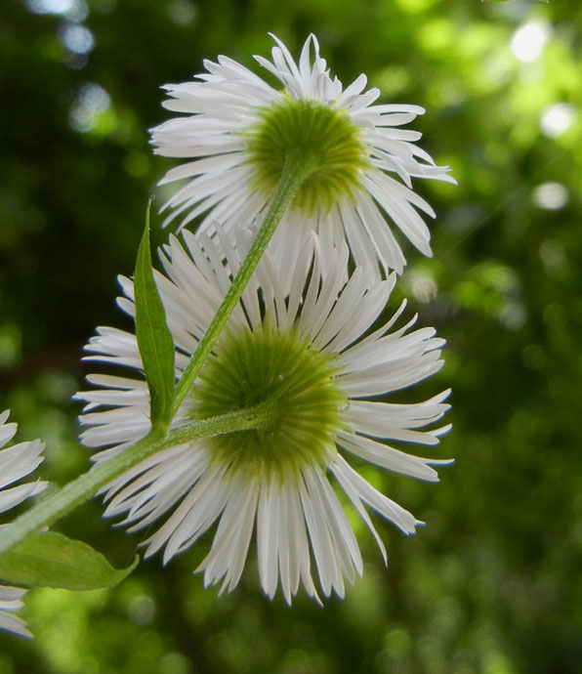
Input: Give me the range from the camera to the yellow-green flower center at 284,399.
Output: 8.1cm
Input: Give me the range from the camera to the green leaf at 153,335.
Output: 6.5cm
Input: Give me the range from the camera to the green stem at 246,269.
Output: 6.6cm
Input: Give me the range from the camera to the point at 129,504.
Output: 7.6cm
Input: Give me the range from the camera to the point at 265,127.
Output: 8.3cm
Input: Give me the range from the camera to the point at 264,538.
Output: 7.6cm
